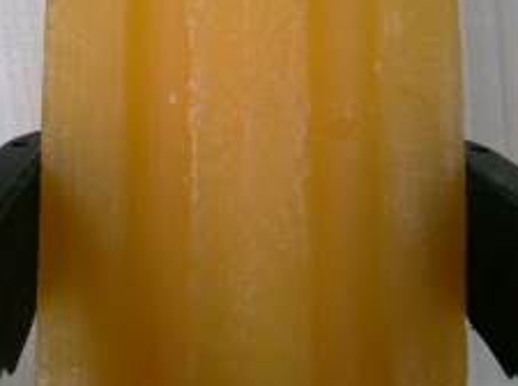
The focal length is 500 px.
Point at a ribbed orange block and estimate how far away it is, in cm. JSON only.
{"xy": [249, 157], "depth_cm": 7.6}
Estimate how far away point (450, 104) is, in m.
0.077
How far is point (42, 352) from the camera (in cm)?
7.7
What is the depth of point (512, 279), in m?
0.071
